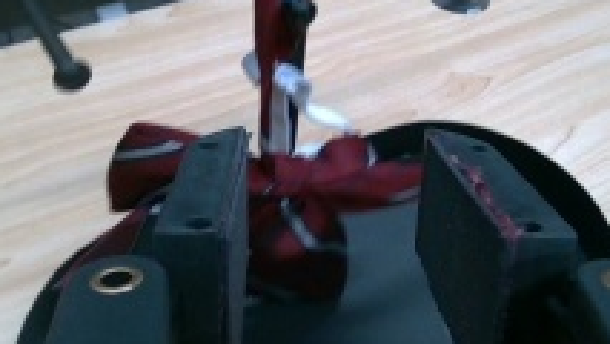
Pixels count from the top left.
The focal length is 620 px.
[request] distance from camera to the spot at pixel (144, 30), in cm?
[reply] 44.9
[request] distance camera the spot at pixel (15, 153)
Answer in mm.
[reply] 368
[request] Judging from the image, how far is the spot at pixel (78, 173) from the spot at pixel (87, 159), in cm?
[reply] 1.2
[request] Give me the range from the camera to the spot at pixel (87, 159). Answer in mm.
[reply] 369
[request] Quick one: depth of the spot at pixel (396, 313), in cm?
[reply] 31.7
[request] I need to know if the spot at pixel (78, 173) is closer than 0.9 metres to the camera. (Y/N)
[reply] Y.
